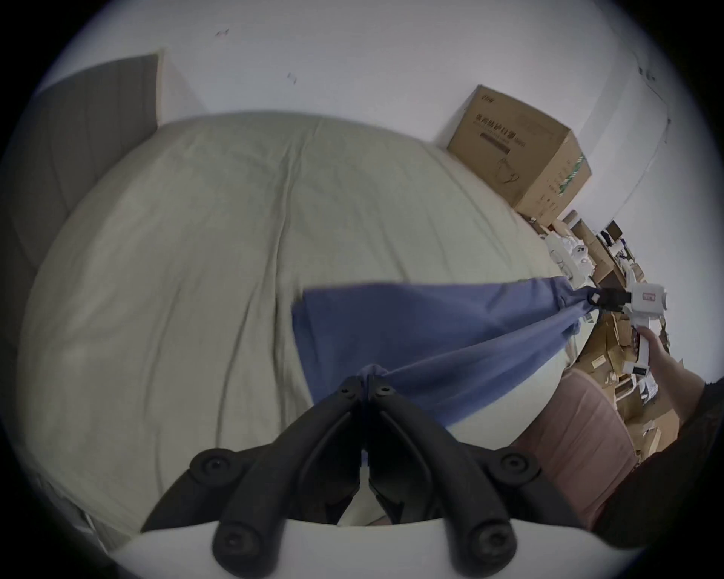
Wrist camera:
What is the distance between the camera and the surface at (x=281, y=302)?
[1] 4.6 centimeters
[2] 19.7 centimeters
[3] 40.6 centimeters
[4] 9.6 centimeters
2
Between the surface at (x=229, y=322) and the surface at (x=286, y=205), what's closest to the camera?
[1] the surface at (x=286, y=205)
[2] the surface at (x=229, y=322)
2
Could you tell me how far apart the surface at (x=376, y=170) and the surface at (x=281, y=302) really are?
[1] 69.6 centimeters
[2] 23.2 centimeters
[3] 40.2 centimeters
3
